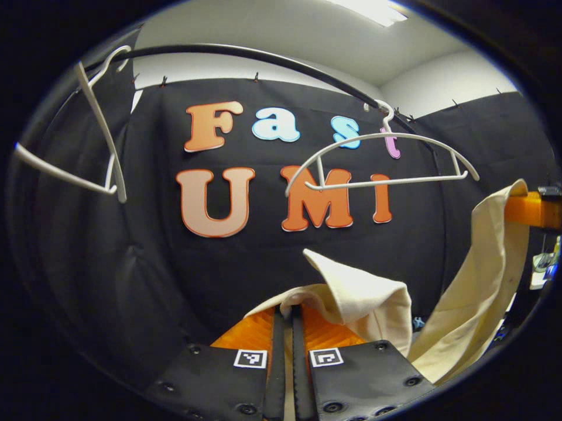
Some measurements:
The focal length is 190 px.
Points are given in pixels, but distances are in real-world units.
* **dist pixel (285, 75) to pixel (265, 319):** 192 cm
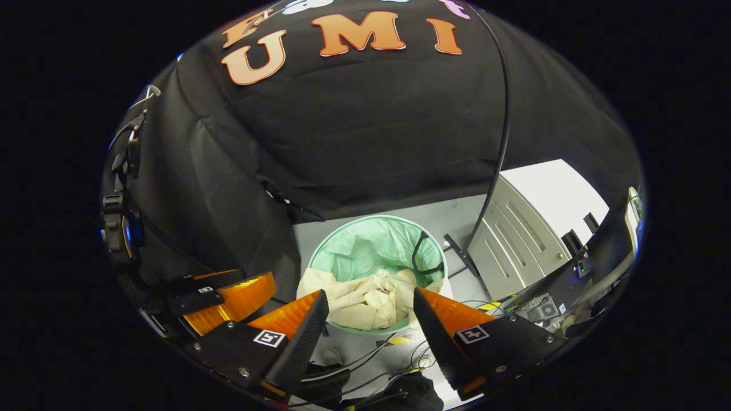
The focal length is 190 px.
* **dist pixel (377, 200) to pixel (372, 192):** 8 cm
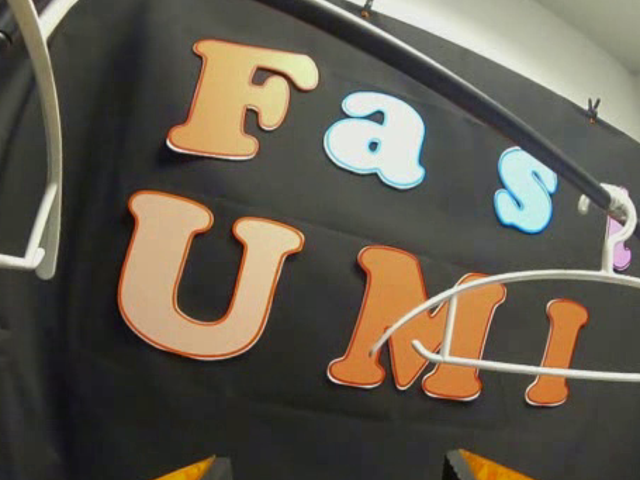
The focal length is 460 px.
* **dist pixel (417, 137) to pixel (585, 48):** 179 cm
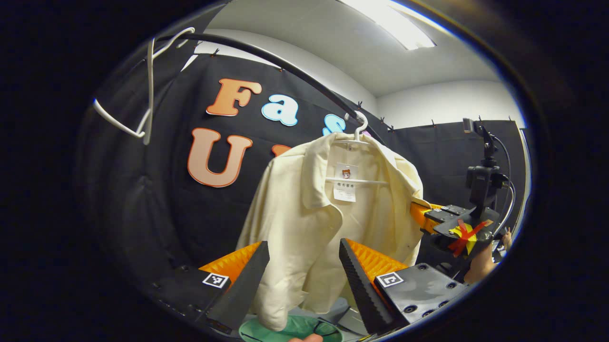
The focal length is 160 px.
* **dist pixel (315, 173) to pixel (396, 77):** 267 cm
